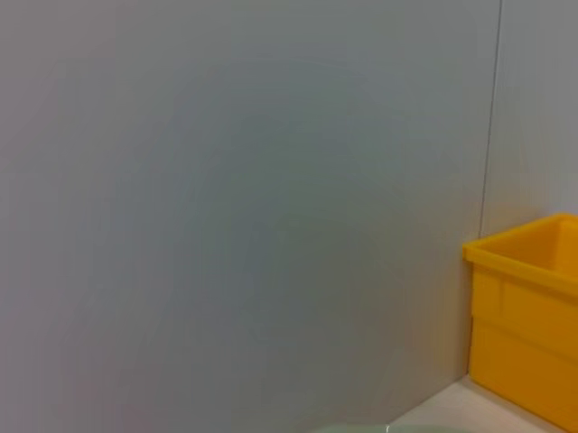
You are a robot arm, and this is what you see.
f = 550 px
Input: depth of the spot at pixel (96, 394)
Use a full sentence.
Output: The camera is separated from the spot at pixel (96, 394) by 251 millimetres.
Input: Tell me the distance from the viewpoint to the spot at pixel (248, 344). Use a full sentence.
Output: Seen from the camera, the spot at pixel (248, 344) lies at a depth of 304 millimetres.
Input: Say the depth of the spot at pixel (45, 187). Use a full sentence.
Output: Relative to the camera, the spot at pixel (45, 187) sits at a depth of 217 millimetres.
